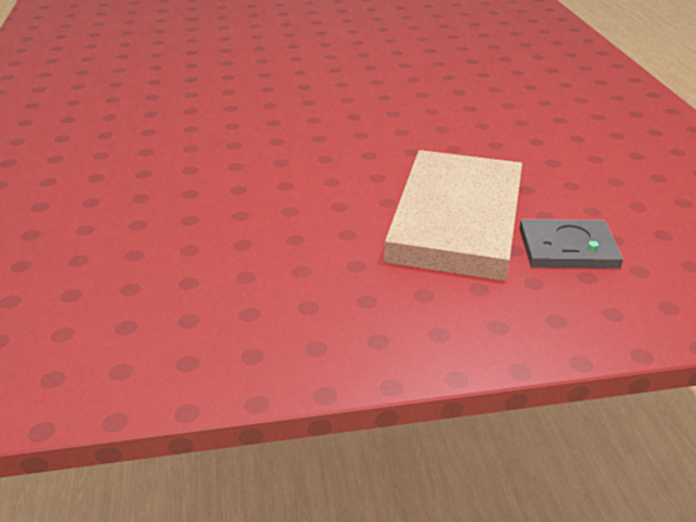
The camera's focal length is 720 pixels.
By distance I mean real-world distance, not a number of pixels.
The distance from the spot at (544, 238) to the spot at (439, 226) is 12 cm.
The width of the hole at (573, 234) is 4 cm.
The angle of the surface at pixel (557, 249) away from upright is 90°.
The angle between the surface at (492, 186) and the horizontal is 0°.
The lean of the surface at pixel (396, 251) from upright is 0°.
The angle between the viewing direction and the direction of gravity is 53°.
